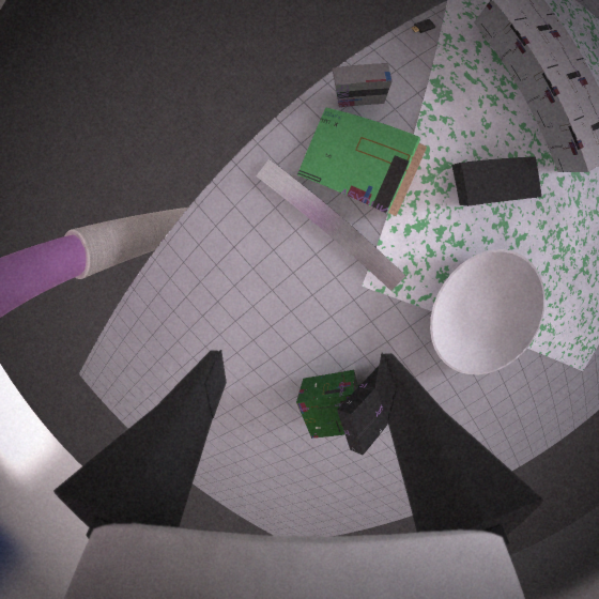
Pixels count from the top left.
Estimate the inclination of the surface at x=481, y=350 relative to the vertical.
Roughly 57°.
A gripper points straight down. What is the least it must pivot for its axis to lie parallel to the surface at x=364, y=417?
Roughly 35°.
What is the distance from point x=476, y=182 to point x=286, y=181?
Roughly 21.2 cm.
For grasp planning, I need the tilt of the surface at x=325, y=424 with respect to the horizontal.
Roughly 0°.
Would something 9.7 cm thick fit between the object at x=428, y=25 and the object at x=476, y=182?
Yes.
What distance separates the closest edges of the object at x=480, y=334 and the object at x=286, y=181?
Roughly 4.4 cm.
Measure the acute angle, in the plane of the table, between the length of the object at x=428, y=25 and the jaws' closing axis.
Roughly 33°.
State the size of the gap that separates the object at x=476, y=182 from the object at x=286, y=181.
Roughly 10.7 cm.
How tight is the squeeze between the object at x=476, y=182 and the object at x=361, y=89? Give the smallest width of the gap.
Roughly 10.2 cm.
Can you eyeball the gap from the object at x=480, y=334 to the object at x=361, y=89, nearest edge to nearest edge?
Roughly 19.3 cm.
